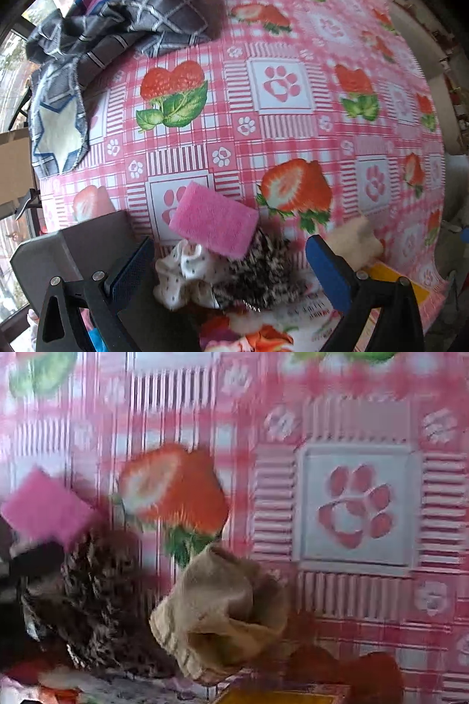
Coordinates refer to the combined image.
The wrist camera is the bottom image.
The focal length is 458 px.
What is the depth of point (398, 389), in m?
0.23
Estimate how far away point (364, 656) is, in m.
0.26
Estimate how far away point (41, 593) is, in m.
0.30
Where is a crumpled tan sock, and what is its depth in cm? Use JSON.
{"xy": [224, 620], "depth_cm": 22.8}
